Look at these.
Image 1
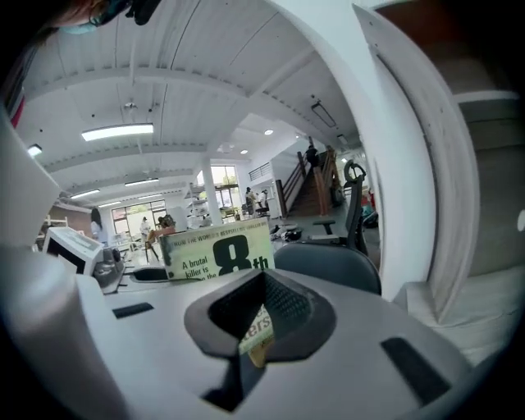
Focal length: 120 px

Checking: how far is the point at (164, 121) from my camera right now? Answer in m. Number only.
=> 1.61
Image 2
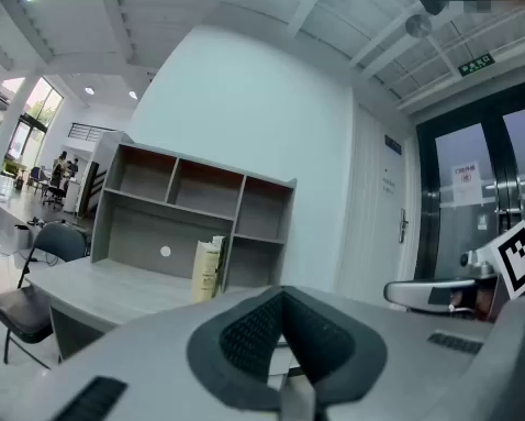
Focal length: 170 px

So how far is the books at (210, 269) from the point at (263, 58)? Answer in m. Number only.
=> 1.31
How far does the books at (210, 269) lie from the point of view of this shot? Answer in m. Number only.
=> 0.52
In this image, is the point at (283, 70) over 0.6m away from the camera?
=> yes
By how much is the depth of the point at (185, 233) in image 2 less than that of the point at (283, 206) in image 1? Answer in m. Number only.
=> 2.97
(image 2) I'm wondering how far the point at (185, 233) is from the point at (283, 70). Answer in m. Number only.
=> 1.20
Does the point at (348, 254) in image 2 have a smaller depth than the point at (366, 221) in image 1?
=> yes
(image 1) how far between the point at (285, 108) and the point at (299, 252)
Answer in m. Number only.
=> 2.73
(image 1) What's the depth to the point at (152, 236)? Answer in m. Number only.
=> 2.73
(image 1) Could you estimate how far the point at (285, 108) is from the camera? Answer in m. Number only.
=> 2.05
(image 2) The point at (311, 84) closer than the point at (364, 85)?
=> yes
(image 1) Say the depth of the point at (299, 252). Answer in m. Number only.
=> 0.42
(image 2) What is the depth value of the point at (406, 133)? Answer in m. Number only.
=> 1.32
